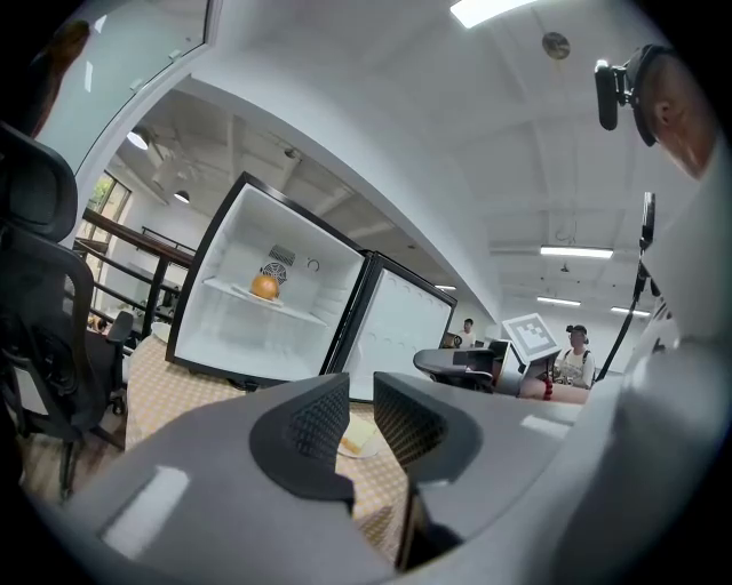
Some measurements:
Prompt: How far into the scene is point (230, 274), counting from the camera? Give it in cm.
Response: 45.5 cm.

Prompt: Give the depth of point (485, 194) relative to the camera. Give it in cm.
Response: 211.1 cm.

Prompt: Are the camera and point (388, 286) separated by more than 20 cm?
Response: Yes.

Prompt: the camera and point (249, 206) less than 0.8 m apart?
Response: Yes.

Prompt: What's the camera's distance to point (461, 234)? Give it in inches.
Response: 101.9 in.

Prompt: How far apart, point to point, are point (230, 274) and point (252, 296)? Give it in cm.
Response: 15.4 cm.

